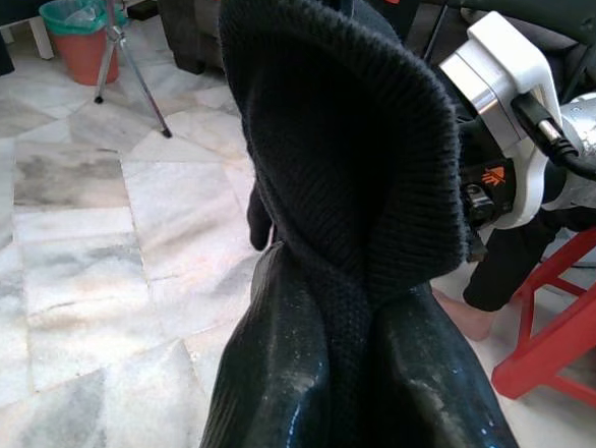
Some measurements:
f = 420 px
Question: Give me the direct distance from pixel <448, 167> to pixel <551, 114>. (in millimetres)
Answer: About 131 mm apart.

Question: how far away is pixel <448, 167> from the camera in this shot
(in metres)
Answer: Roughly 0.057 m from the viewpoint.

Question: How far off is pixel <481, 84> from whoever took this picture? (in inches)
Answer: Somewhere near 6.0 in.

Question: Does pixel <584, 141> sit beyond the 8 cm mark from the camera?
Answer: yes

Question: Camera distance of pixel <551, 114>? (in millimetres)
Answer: Roughly 158 mm.

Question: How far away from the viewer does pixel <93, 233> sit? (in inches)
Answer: It's 46.1 in away.

